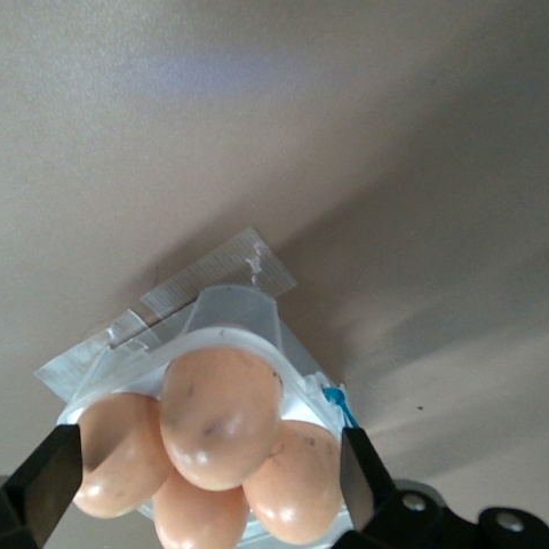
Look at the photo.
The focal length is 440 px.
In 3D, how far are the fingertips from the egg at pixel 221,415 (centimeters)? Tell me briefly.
Right now, the egg at pixel 221,415 is 3.8cm from the gripper tips.
